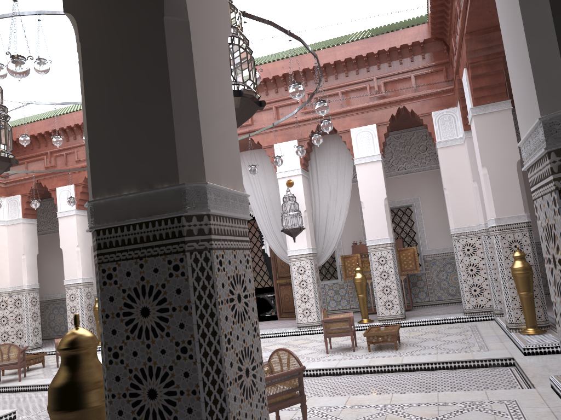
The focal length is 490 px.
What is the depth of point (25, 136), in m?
3.712
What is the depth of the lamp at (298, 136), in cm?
367.2
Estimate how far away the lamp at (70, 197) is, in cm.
458.0
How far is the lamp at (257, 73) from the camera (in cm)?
217.1
